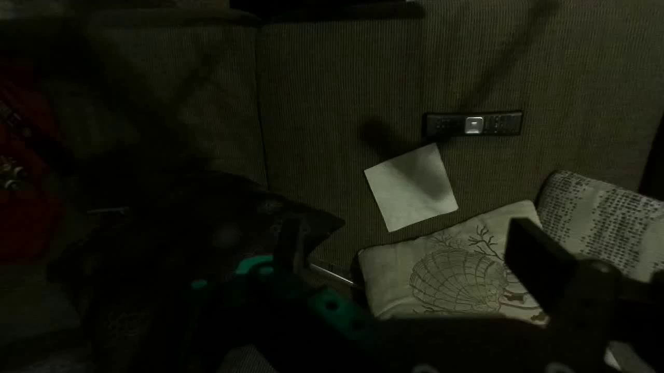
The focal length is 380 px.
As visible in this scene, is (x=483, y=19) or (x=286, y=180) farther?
(x=286, y=180)

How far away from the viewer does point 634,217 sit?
657mm

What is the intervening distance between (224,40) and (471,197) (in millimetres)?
631

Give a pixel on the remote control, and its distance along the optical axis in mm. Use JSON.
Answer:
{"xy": [473, 124], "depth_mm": 767}

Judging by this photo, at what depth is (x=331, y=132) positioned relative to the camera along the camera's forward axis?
0.827 m

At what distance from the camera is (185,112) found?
867 mm

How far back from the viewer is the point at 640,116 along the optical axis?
74.1 centimetres

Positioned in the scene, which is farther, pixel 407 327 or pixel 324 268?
pixel 324 268

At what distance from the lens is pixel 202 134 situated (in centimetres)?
87.9

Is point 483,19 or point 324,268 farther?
point 324,268

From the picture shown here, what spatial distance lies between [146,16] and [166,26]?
0.214ft

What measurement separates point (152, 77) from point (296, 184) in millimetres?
400

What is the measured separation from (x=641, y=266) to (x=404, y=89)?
515 millimetres

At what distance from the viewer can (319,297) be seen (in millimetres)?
96

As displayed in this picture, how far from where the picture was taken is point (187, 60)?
0.833 m

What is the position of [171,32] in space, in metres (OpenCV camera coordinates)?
(-0.349, -0.335, 0.819)

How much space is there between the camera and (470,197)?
0.835 metres

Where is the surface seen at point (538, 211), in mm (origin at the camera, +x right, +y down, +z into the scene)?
(432, 49, 807)
